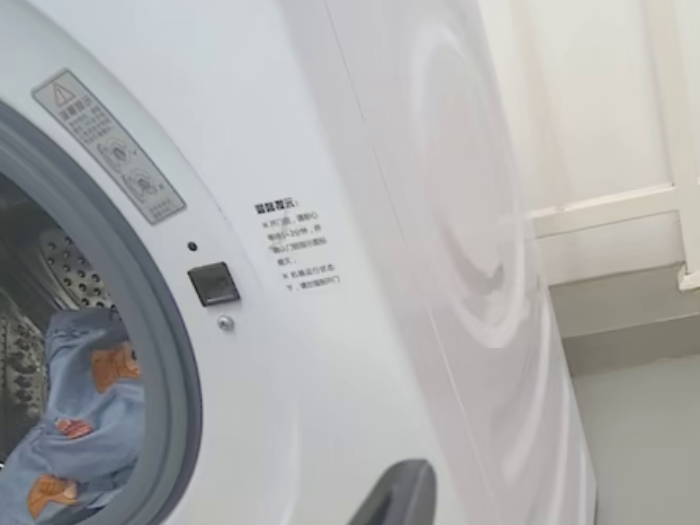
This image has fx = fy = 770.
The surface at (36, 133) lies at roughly 0.461 m from the camera.
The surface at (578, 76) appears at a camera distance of 1.246 m.
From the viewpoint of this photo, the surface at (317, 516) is 0.463 m away.
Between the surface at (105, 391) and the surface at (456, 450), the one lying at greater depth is the surface at (105, 391).
